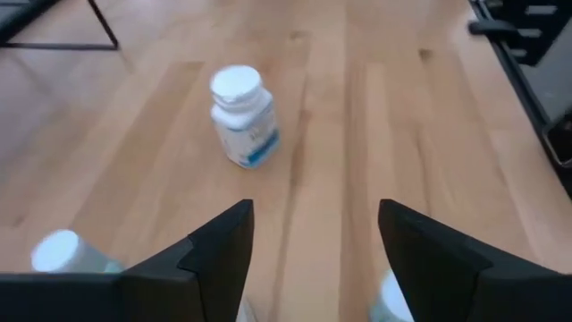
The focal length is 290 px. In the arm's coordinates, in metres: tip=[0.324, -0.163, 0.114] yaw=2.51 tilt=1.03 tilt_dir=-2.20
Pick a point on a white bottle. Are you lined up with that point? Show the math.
White bottle: pixel (243, 115)
Where the gripper would land if lowered straight down: (305, 298)
Gap right in the image ≈ -0.046 m
Gap up in the image ≈ 0.117 m
Image right, in the arm's axes = (cos(yaw), sin(yaw)) = (cos(2.51), sin(2.51)) = (-0.807, 0.590)
Image up, in the arm's axes = (-sin(yaw), cos(yaw)) = (-0.590, -0.807)
Move = gap right × image right + gap up × image up = -0.046 × (-0.807, 0.590) + 0.117 × (-0.590, -0.807) = (-0.032, -0.122) m
Target = tip + move = (0.324, -0.163) + (-0.032, -0.122) = (0.292, -0.285) m
Distance to move = √((-0.032)² + (-0.122)²) = 0.126 m
Lined up (within 0.02 m)? 0.126 ≥ 0.02, so no
